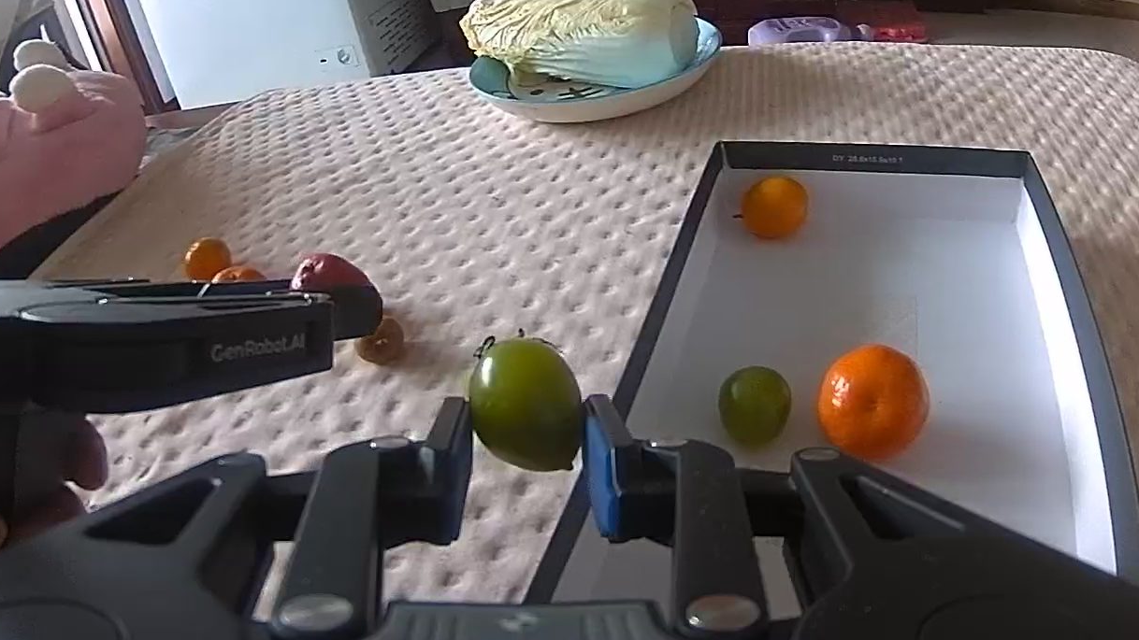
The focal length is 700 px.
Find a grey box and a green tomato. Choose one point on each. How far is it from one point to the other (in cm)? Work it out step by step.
Grey box: at (662, 298), depth ≈ 26.7 cm
Green tomato: at (526, 404), depth ≈ 13.6 cm
Offset across the image ≈ 5.5 cm
Depth offset = 26.7 - 13.6 = 13.1 cm
Straight-line distance = sqrt(offset across the image^2 + depth offset^2) = sqrt(5.5^2 + 13.1^2) = 14.2 cm
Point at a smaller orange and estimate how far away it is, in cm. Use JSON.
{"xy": [773, 206], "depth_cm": 32.3}
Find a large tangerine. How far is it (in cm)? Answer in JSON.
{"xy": [874, 402], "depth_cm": 20.1}
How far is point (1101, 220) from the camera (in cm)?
28.2
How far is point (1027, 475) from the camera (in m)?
0.188
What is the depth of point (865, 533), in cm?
6.5
